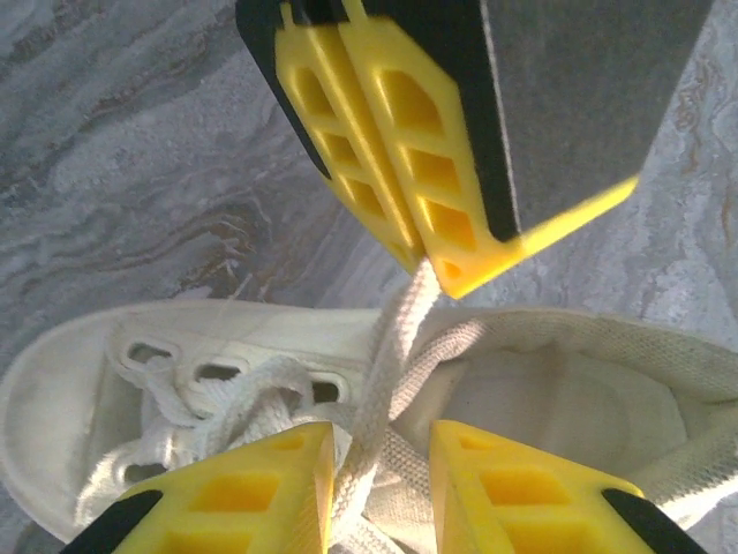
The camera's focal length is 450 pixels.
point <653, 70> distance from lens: 6.6 cm
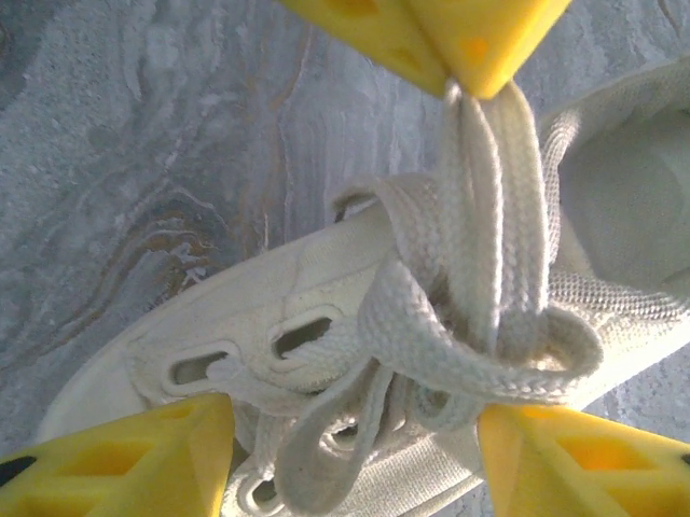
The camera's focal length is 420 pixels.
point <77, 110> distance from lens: 19.0 cm
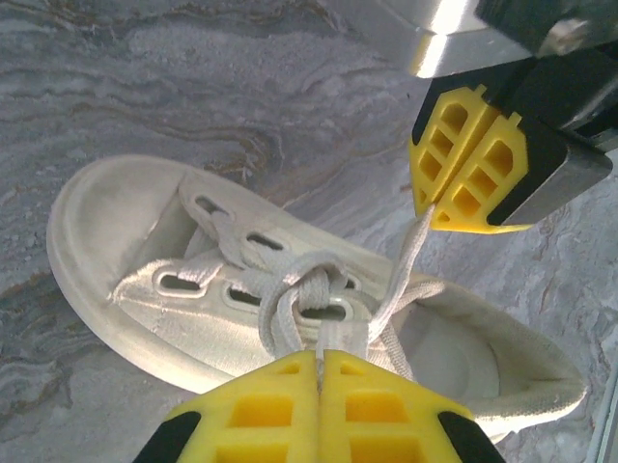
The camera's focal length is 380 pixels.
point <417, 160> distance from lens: 15.9 cm
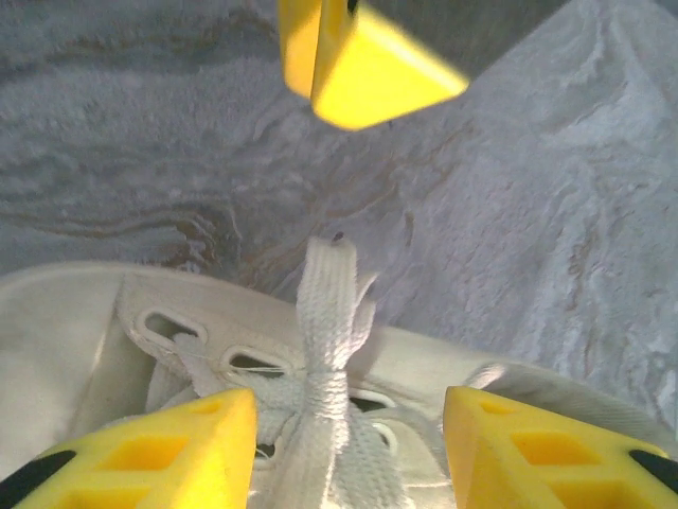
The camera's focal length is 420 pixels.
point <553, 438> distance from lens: 7.0 cm
